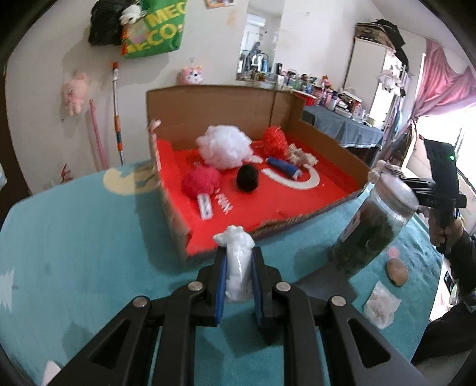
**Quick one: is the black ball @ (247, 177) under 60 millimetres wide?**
Yes.

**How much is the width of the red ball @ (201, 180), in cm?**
4.3 centimetres.

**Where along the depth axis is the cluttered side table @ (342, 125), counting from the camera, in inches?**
34.9 inches.

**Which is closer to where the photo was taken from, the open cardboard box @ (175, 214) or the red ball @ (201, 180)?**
The open cardboard box.

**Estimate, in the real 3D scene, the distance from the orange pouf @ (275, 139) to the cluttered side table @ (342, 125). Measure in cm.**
83.2 centimetres.

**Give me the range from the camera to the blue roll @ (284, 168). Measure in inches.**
13.3 inches.

